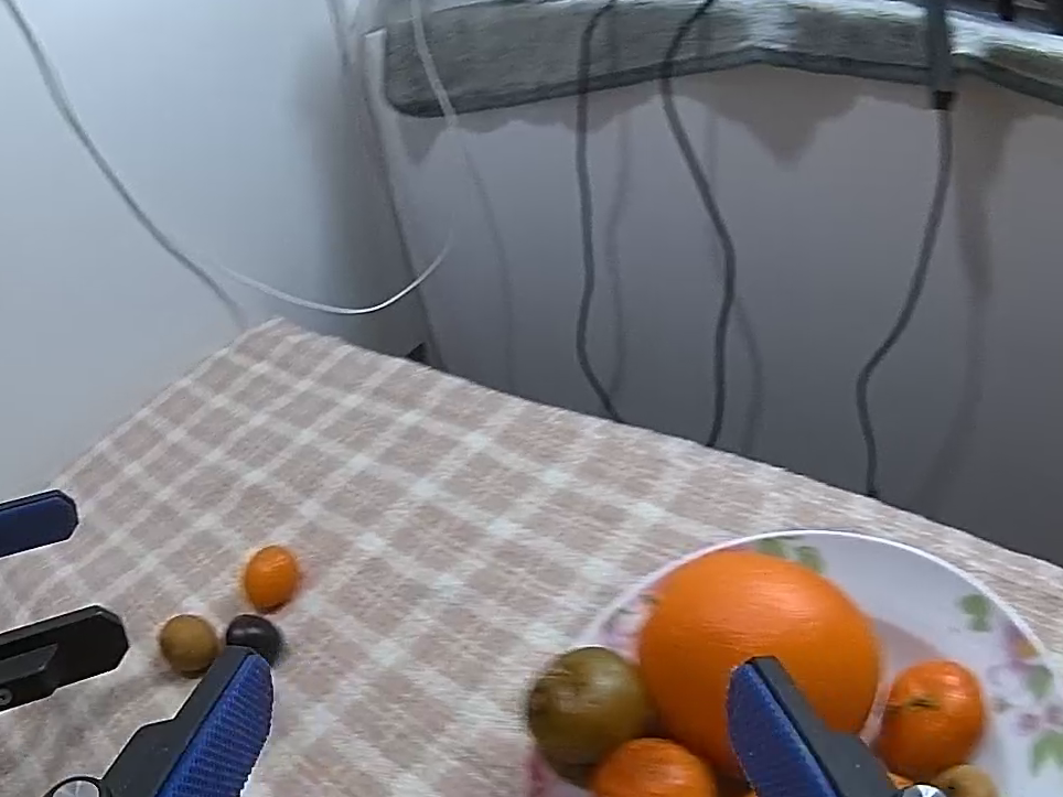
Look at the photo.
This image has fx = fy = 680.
Estimate the camera's range to the white floral plate located at x=995, y=614.
1) 8 centimetres
2) 18 centimetres
3) 12 centimetres
=> 2)
Find the real distance, not the image one, between the brown fruit located at x=188, y=642 and the green-brown fruit located at x=588, y=701.
1) 34 centimetres
2) 10 centimetres
3) 18 centimetres
4) 5 centimetres
=> 3)
How wide should I open the fingers to get around the green-brown fruit located at x=588, y=701?
1) 3 centimetres
2) 2 centimetres
3) 1 centimetre
=> 1)
The green-brown fruit located at x=588, y=701 vs the small orange fruit located at x=271, y=577, which is nearer the lens?
1) the small orange fruit
2) the green-brown fruit
=> 2)
How far back from the lens is the brown fruit located at x=188, y=642?
1) 54 centimetres
2) 27 centimetres
=> 2)
